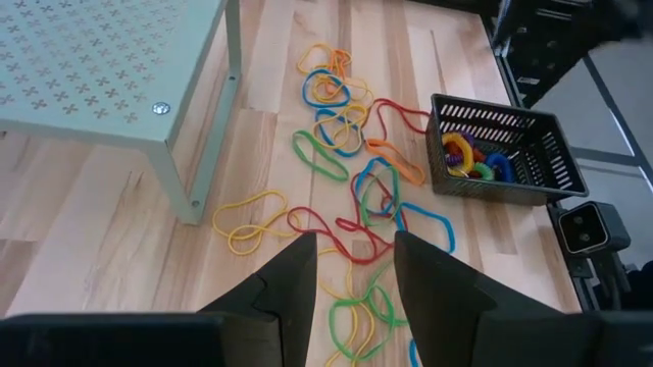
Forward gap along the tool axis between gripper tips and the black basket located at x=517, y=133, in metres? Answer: approximately 0.300 m
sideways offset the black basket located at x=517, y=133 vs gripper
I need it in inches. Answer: right by 8.6 in
